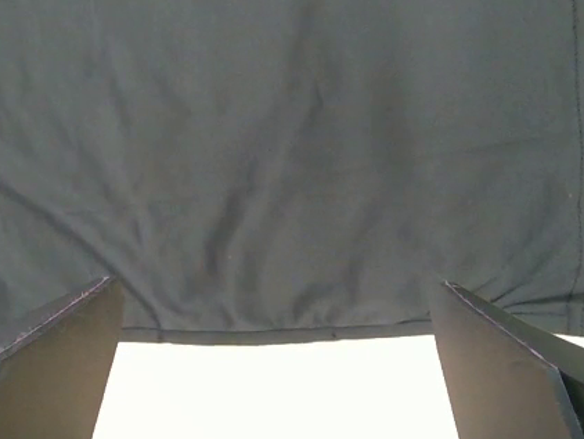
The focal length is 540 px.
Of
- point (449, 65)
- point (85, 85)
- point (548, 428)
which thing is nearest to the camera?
point (548, 428)

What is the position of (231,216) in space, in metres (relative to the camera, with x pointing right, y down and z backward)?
(-0.036, -0.002, -0.324)

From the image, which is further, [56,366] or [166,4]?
[166,4]

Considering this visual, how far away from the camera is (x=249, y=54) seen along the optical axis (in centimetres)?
29.9

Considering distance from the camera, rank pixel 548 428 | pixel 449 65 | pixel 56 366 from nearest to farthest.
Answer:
pixel 548 428
pixel 56 366
pixel 449 65

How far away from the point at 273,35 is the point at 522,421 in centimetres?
24.6

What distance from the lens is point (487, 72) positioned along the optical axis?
0.886 ft

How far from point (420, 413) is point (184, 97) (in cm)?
23.2

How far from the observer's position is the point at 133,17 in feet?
1.022

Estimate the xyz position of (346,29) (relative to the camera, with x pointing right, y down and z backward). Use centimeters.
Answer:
(2.8, -9.9, -28.3)

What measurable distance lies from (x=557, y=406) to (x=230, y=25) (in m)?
0.266

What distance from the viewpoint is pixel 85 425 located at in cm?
12.2

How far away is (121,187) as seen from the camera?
33.9 centimetres

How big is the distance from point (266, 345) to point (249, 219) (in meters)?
0.081

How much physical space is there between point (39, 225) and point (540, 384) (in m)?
0.348

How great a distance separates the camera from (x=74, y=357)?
11.5cm

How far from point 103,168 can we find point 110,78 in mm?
56

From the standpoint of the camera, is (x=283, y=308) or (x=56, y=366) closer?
(x=56, y=366)

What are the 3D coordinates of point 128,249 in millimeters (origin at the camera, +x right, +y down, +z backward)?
(-106, 20, -348)

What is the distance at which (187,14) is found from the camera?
303 millimetres

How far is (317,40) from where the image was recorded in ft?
0.946

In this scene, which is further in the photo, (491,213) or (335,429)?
(335,429)

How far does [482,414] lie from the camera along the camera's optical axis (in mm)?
112
